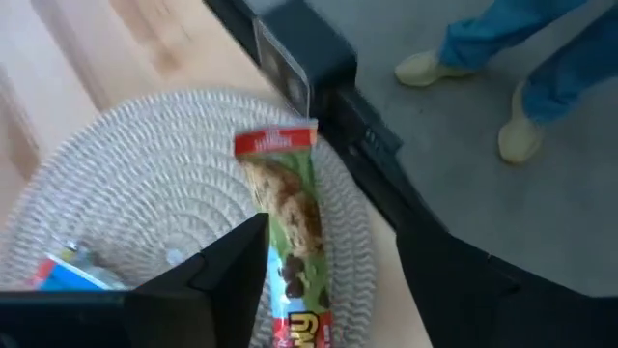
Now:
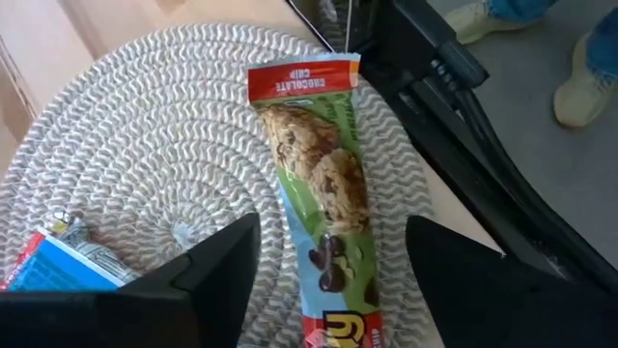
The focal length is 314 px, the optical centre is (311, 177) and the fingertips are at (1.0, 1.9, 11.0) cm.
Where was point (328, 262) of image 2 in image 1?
[292, 276]
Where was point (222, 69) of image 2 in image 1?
[210, 124]
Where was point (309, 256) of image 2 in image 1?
[278, 272]
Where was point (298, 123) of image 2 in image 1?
[271, 173]
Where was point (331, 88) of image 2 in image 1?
[296, 146]
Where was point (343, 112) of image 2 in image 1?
[304, 164]
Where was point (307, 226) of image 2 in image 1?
[277, 250]
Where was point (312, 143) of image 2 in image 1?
[281, 188]
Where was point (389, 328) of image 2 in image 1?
[340, 329]
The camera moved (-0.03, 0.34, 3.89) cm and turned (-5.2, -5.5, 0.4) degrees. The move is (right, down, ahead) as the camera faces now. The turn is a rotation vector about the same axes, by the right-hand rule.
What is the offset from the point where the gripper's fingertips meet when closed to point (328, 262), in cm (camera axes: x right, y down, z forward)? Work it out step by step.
In image 1: (292, 276)
Lens distortion: small
Without the rotation = (292, 276) rotated by (5.2, 5.5, -0.4) degrees = (323, 245)
Disparity in y = 245 - 262 = -17 px
Pixels from centre = 245 - 177 = 68 px
Depth = (focal length × move down - pixels from centre × move ahead) / disparity = (314 × 0.34 - 68 × 3.89) / (-17) = (106.76 - 264.52) / (-17) = -157.76 / (-17) = 9.3 cm
Right of the camera = (x - centre x) × depth / focal length = (328 - 311) × 9.3 / 314 = 0.5 cm
Down from the camera = (y - centre y) × depth / focal length = (262 - 177) × 9.3 / 314 = 2.5 cm
Offset = (right, down, depth) - fingertips = (0.5, 2.5, 9.3) - (1.0, 1.9, 11.0) = (-0.5, 0.6, -1.7) cm
Between the fingers? yes
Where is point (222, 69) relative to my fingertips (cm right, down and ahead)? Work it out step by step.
In image 1: (210, 124)
Lens distortion: small
Without the rotation = (210, 124) rotated by (5.2, 5.5, -0.4) degrees = (240, 97)
Disparity in y = 97 - 69 = 28 px
Pixels from centre = 97 - 177 = -80 px
Depth = (focal length × move down - pixels from centre × move ahead) / disparity = (314 × 0.34 - (-80) × 3.89) / 28 = (106.76 - (-311.2)) / 28 = 417.96 / 28 = 14.9 cm
Right of the camera = (x - centre x) × depth / focal length = (222 - 311) × 14.9 / 314 = -4.2 cm
Down from the camera = (y - centre y) × depth / focal length = (69 - 177) × 14.9 / 314 = -5.1 cm
Offset = (right, down, depth) - fingertips = (-4.2, -5.1, 14.9) - (1.0, 1.9, 11.0) = (-5.2, -7.0, 3.9) cm
Between the fingers? no
